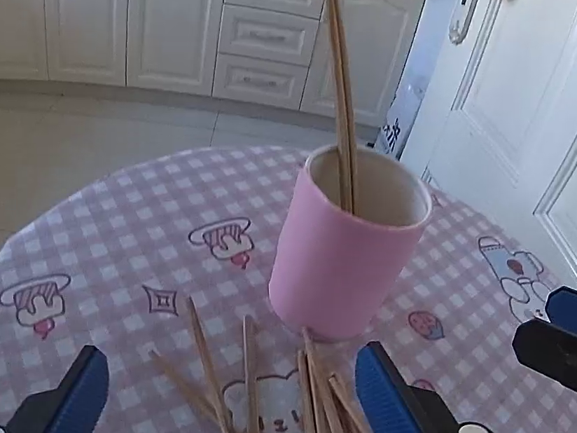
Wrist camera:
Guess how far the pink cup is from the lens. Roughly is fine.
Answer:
241 millimeters
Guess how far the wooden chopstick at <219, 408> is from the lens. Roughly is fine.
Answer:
237 millimeters
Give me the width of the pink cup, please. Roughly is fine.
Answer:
76 millimeters
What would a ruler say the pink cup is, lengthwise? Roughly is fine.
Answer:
126 millimeters
